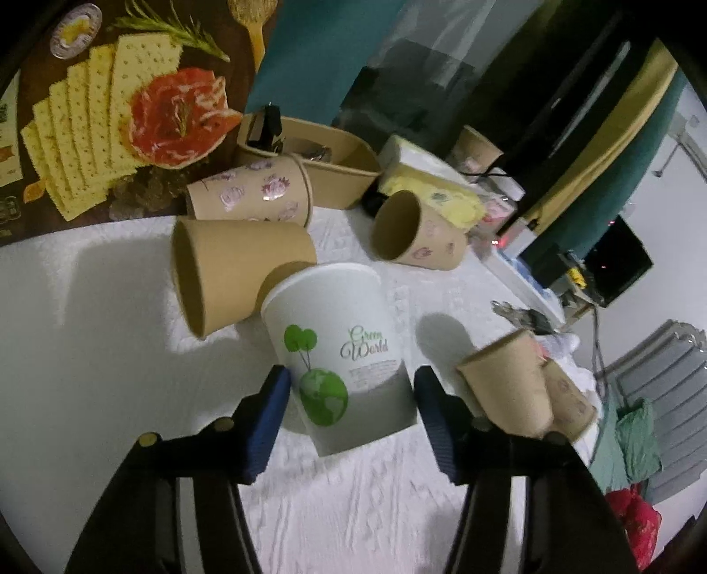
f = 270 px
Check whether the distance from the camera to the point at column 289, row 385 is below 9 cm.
no
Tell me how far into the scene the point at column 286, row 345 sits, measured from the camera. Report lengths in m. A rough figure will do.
0.11
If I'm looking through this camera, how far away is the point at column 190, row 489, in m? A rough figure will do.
0.10
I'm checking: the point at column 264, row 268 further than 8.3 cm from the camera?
yes
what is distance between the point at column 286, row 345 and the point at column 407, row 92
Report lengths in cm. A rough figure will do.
93
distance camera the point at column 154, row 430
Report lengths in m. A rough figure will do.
0.11
